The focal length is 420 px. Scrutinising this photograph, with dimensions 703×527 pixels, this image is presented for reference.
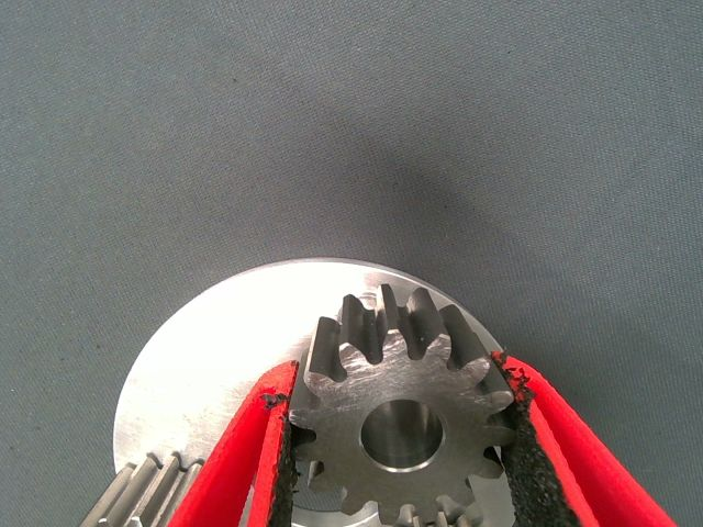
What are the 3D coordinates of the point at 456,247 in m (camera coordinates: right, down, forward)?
(0.030, -0.003, 0.131)

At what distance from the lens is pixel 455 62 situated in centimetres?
11.9

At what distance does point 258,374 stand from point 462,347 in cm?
7.6

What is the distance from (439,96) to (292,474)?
10.3cm

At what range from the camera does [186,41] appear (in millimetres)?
115

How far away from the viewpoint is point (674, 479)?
0.15 meters

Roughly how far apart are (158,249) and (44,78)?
5.5 cm

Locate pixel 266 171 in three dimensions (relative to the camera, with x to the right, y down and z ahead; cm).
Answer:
(-2.7, -2.5, 12.4)

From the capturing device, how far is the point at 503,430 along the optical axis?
0.249ft

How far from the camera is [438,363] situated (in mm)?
72

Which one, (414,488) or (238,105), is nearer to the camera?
(414,488)

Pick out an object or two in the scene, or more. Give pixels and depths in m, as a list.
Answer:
- plate [208,352]: 0.128 m
- dull grey smaller gear [402,433]: 0.081 m

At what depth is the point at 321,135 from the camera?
0.400 ft

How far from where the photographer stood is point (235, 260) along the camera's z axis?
129 mm

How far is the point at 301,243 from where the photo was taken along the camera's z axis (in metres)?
0.13

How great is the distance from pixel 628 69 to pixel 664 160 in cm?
3.0

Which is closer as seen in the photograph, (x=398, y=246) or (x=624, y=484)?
(x=624, y=484)

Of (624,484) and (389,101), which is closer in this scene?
(624,484)
